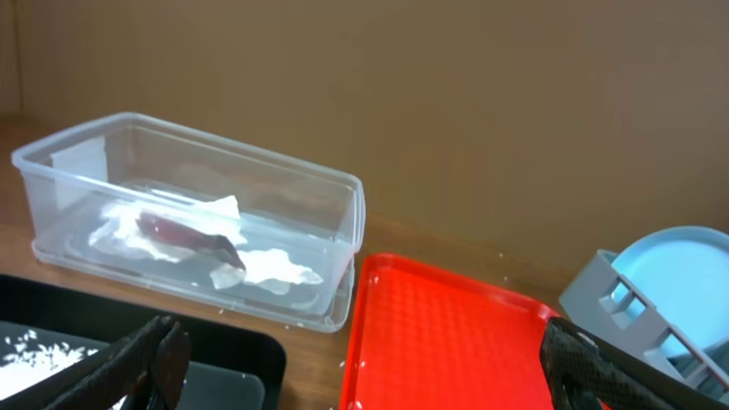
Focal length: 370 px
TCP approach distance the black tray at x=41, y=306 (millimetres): 152
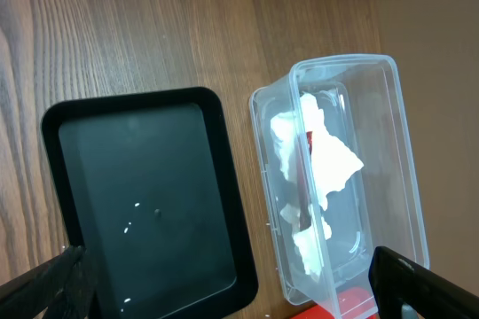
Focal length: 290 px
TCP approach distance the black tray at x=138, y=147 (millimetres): 241
